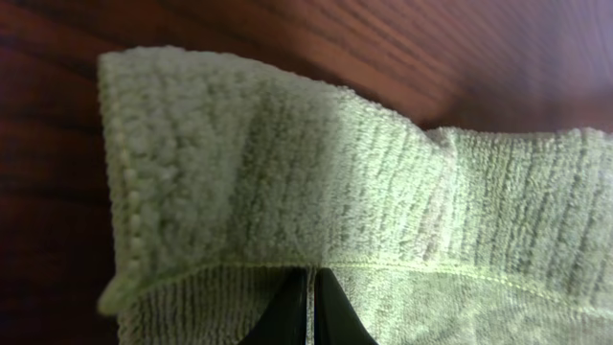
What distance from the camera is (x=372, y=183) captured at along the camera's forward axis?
0.11 m

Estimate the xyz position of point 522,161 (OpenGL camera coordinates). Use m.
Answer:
(0.095, 0.005, -0.137)

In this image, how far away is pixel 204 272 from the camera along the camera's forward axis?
79 millimetres

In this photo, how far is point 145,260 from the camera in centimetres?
6.5

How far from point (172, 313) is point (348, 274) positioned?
0.196 ft

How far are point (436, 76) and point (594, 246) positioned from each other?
4.01 inches

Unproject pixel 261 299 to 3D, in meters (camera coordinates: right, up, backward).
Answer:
(-0.014, -0.037, -0.091)

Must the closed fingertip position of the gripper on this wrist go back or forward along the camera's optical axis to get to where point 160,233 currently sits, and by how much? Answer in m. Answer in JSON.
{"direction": "back", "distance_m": 0.029}

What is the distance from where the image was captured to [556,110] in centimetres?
31.1

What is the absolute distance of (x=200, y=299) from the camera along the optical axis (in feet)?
0.26

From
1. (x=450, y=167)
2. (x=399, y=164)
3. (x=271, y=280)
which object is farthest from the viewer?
(x=450, y=167)

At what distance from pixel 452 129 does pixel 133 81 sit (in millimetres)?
132

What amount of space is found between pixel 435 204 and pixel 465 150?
0.03m

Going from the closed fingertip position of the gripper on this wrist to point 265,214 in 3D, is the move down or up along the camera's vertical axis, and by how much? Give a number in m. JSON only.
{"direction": "up", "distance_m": 0.022}

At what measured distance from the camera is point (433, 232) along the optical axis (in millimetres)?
132

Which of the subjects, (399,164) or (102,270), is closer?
(102,270)

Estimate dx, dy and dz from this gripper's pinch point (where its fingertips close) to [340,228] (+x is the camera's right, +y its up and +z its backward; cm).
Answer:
(1.2, 1.5, -0.9)

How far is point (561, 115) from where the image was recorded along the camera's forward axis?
327 mm

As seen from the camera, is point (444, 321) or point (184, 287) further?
point (444, 321)

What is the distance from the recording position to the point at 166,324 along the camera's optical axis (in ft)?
0.25

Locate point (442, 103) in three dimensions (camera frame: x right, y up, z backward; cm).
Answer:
(7.1, 3.7, -16.3)

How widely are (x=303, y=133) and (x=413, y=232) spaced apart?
0.220 feet

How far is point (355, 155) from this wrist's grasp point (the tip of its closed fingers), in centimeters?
4.3

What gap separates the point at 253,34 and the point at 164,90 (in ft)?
0.12

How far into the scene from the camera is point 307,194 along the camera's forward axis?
94 mm

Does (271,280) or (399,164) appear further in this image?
(399,164)

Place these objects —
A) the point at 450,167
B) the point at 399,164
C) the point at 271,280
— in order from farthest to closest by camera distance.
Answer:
the point at 450,167
the point at 399,164
the point at 271,280
